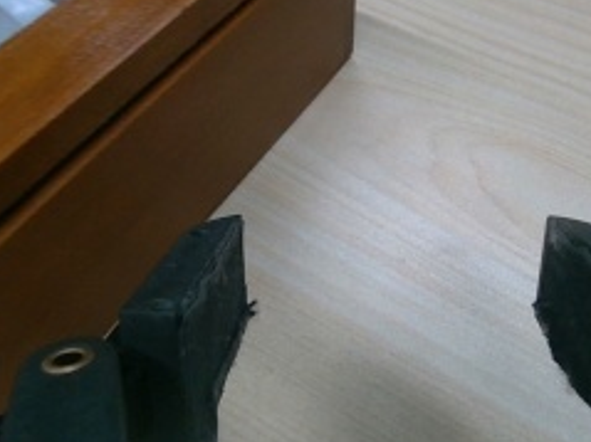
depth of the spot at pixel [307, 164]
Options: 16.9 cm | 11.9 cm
16.9 cm
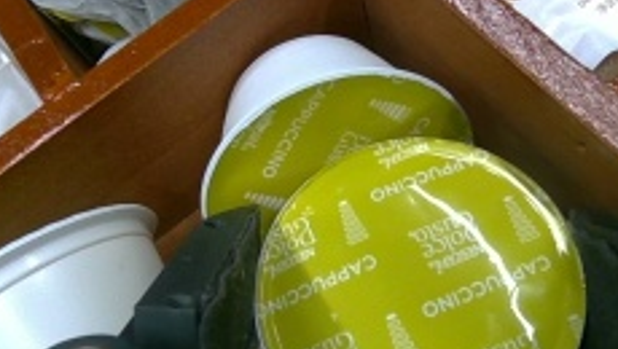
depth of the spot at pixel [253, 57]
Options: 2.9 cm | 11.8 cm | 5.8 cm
11.8 cm
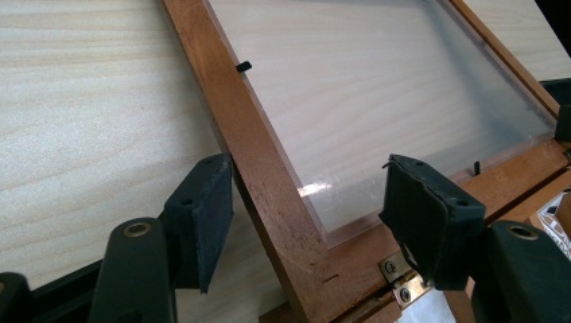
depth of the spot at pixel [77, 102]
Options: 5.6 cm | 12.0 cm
12.0 cm
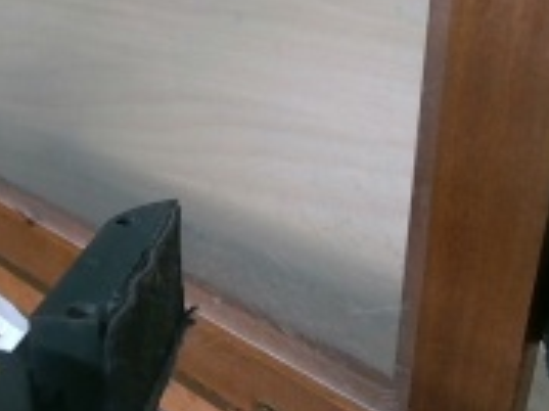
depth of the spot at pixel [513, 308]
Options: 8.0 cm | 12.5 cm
8.0 cm
